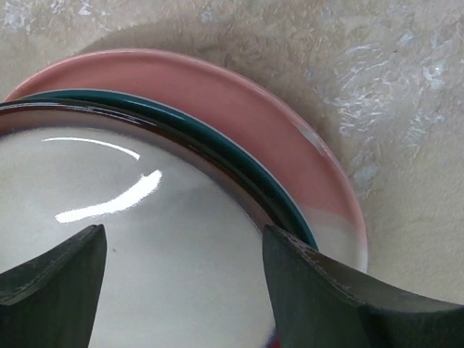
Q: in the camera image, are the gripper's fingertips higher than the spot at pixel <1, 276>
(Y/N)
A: Y
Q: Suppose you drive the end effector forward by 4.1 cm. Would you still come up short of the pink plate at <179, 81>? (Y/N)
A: Y
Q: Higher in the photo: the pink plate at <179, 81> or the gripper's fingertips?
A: the pink plate at <179, 81>
